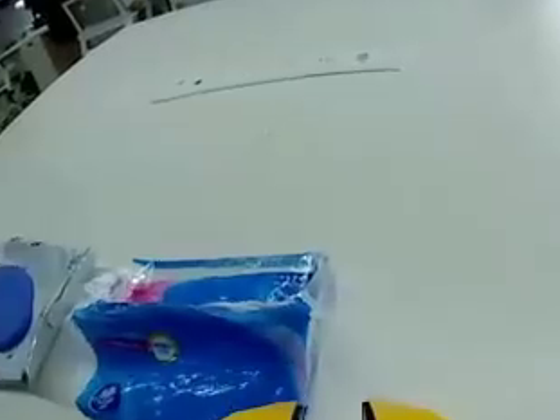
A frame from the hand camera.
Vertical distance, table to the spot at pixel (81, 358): 0.0 centimetres
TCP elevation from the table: 3.6 centimetres
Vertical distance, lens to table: 16.8 centimetres
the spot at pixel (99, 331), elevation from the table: 2.8 centimetres
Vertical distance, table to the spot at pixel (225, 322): 2.6 centimetres
